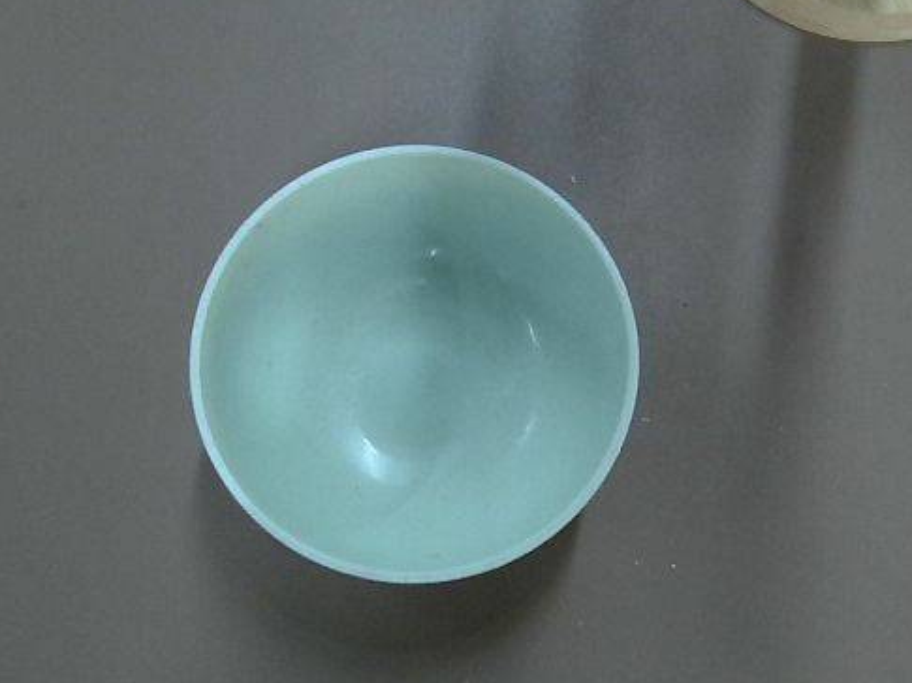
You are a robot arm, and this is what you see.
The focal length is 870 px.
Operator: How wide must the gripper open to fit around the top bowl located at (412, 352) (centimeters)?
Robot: I'd say 13 centimeters.
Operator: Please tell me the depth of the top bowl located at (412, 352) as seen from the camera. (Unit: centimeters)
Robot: The depth is 31 centimeters.
